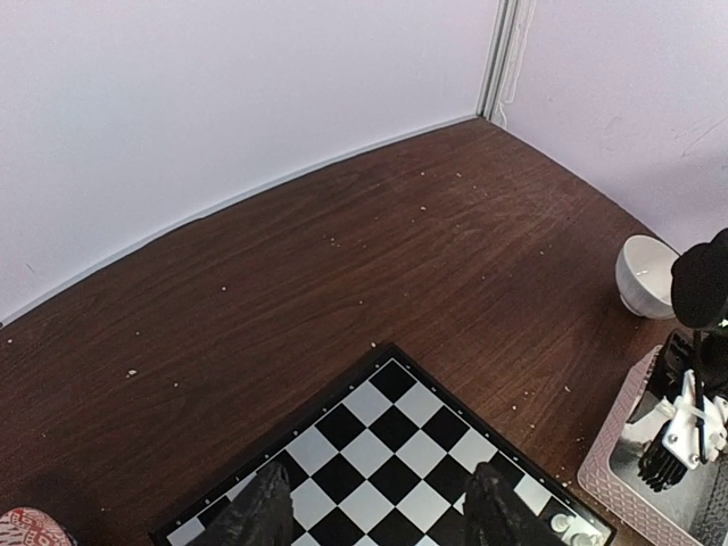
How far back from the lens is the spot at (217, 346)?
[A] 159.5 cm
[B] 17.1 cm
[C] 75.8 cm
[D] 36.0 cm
D
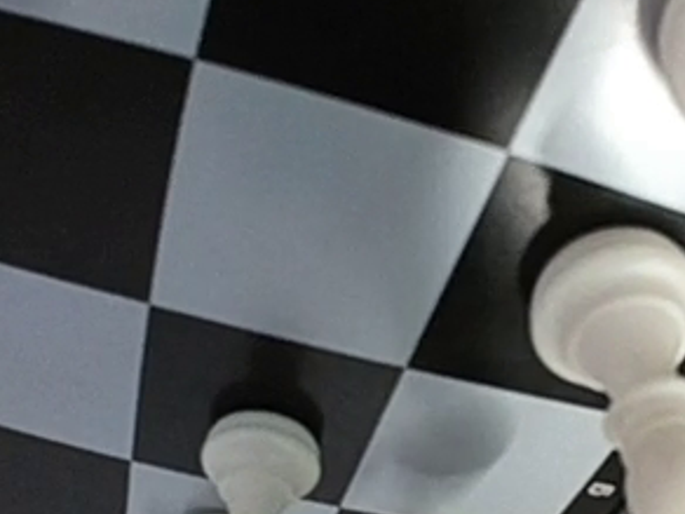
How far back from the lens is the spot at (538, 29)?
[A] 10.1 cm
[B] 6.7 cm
B
